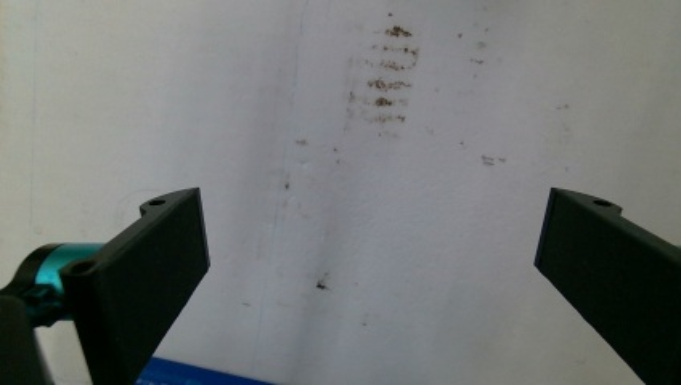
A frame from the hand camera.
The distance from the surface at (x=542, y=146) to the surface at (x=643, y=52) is 3.3 in.
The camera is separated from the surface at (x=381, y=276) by 9.7 in.
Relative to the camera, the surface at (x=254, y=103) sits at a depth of 9.2 in.
